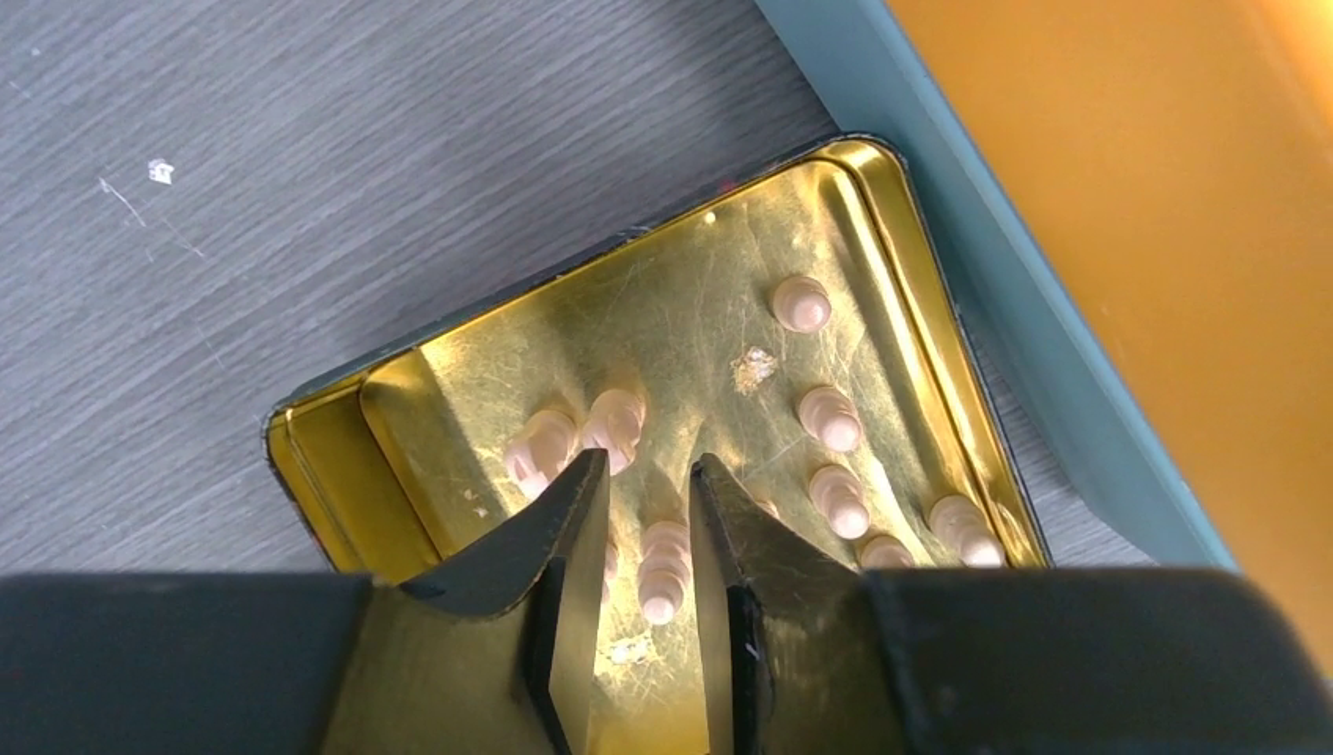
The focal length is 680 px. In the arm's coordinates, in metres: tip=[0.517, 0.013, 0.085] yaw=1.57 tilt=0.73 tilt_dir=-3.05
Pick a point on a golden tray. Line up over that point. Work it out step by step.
Golden tray: pixel (645, 321)
Going straight down, the gripper lands at: (664, 413)
Error right in the image ≈ -0.006 m
Error up in the image ≈ 0.028 m
Image right, in the arm's axes = (cos(yaw), sin(yaw)) = (cos(1.57), sin(1.57)) = (0.001, 1.000)
Image up, in the arm's axes = (-sin(yaw), cos(yaw)) = (-1.000, 0.001)
Move = error right · image right + error up · image up = -0.006 · (0.001, 1.000) + 0.028 · (-1.000, 0.001) = (-0.028, -0.006) m
New position = tip + move = (0.517, 0.013) + (-0.028, -0.006) = (0.489, 0.007) m
Length of the move = √((-0.028)² + (-0.006)²) = 0.029 m
Already lined up (within 0.02 m)? 0.029 ≥ 0.02, so no
